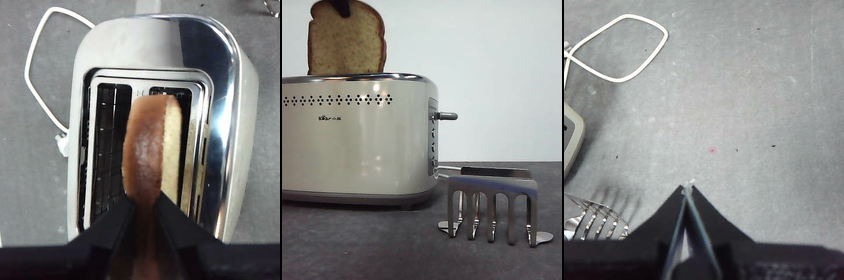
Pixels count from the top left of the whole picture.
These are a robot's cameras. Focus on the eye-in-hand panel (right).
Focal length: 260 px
Before grasping the rack near <596, 219>, what lateral and vertical alignment move is needed? I need it in inches. Answer in a sentence.
Answer:
The end effector points straight at the rack near <596, 219> after shifting 5.5 in to the left and 7.0 in down.
How far in front of the end effector tip, along its axis, is the rack near <596, 219>? I need it in inches. Answer in a sentence.
Answer:
The forward distance from the fingertips along the gripper's axis to the rack near <596, 219> is 8.0 in.
